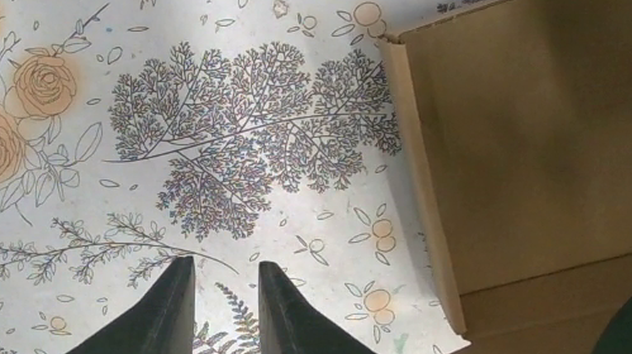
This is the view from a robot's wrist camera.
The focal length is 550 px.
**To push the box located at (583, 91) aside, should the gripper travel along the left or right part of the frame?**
right

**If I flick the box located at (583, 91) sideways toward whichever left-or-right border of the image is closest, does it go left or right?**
right

